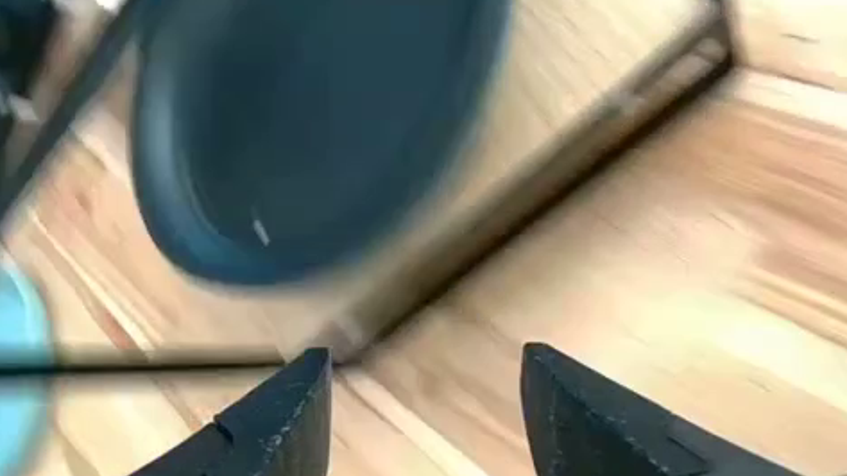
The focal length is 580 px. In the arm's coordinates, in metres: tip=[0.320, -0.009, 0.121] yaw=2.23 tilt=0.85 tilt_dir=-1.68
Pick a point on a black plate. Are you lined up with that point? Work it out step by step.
Black plate: pixel (308, 127)
Spot straight below the gripper: (637, 376)
Offset right in the picture: about -0.101 m
Offset up in the picture: about 0.100 m
Picture right, in the arm's axes = (cos(yaw), sin(yaw)) = (cos(2.23), sin(2.23)) = (-0.612, 0.790)
Picture up, in the arm's axes = (-sin(yaw), cos(yaw)) = (-0.790, -0.612)
Move = offset right * picture right + offset up * picture up = -0.101 * (-0.612, 0.790) + 0.100 * (-0.790, -0.612) = (-0.017, -0.141) m
Goal = tip + move = (0.320, -0.009) + (-0.017, -0.141) = (0.303, -0.150) m
Distance to move = sqrt((-0.017)^2 + (-0.141)^2) = 0.142 m
Lined up (within 0.02 m)? 0.142 >= 0.02, so no
